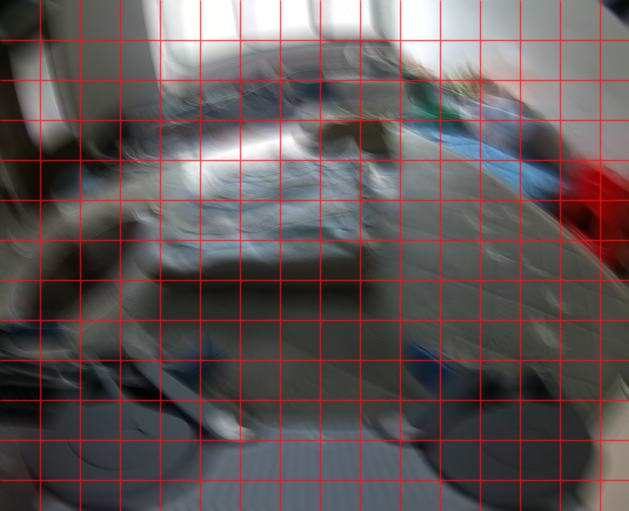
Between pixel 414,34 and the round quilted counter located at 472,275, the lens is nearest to the round quilted counter located at 472,275.
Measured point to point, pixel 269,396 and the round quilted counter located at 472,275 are 179 millimeters apart.
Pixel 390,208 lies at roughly 300 millimeters from the camera.
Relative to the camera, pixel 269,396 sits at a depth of 160 millimeters.
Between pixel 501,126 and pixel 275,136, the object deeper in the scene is pixel 501,126.
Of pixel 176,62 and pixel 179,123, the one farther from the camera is pixel 176,62.
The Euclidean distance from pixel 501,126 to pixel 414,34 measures 1418 millimeters.
